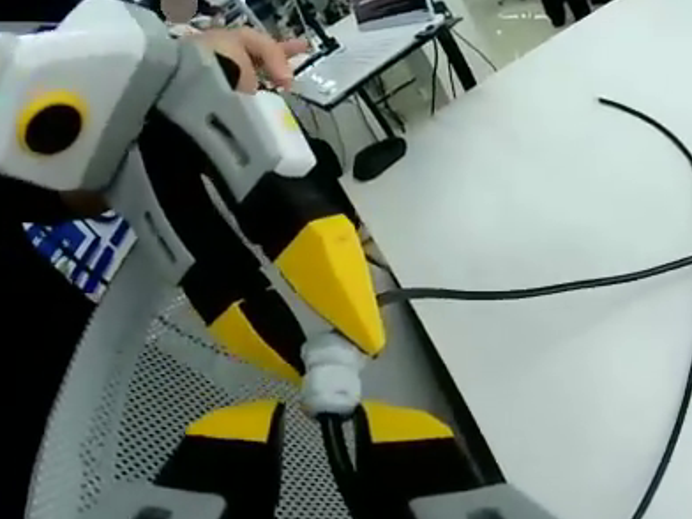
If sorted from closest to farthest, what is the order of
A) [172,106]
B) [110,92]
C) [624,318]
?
[110,92] < [172,106] < [624,318]

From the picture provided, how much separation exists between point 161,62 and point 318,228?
0.276ft

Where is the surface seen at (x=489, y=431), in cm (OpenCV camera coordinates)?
(10.3, 12.3, 23.1)

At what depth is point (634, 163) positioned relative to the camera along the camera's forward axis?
0.961 feet

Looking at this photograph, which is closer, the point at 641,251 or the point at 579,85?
the point at 641,251

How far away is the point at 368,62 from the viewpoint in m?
0.541

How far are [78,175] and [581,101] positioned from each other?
1.799 feet

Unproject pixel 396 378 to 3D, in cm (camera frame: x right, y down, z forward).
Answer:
(4.5, 10.5, 31.5)

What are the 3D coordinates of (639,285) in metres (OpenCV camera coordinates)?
(0.232, 0.024, 0.226)

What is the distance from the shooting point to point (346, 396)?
0.369ft

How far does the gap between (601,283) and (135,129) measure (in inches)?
12.52

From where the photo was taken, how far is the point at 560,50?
0.524 m

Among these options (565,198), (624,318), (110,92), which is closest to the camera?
(110,92)

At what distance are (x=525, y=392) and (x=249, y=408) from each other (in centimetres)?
21.3

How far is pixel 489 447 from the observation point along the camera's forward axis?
224mm

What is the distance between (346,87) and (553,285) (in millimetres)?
399

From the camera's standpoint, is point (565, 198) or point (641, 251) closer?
point (641, 251)

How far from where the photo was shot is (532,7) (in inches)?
109.42

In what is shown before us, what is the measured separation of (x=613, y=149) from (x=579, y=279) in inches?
7.10

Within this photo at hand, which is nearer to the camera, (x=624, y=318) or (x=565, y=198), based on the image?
(x=624, y=318)

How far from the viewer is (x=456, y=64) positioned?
0.701 meters

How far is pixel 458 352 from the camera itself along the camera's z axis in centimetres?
29.3

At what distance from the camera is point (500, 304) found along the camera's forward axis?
0.300 m
